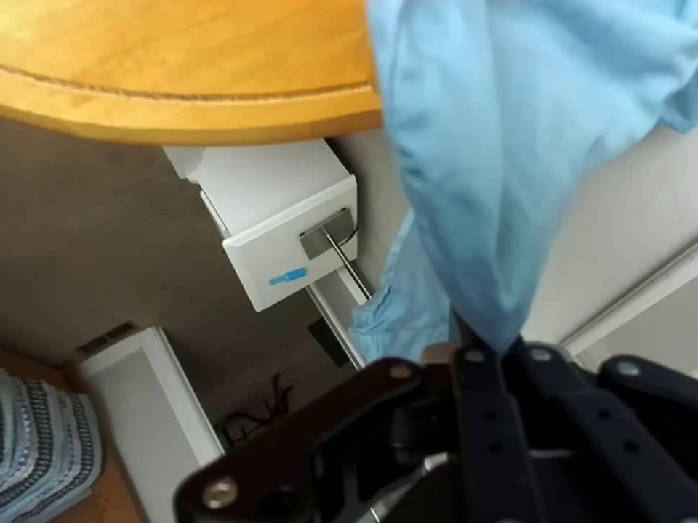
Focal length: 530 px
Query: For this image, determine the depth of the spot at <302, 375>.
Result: 431 cm
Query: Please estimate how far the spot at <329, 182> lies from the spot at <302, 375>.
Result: 329 cm
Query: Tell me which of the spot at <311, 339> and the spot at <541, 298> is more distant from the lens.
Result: the spot at <311, 339>
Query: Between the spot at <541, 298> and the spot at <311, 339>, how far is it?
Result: 300 cm
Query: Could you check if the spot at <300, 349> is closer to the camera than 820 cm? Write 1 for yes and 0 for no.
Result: 1
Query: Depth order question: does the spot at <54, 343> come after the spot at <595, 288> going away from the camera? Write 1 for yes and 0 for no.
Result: 1
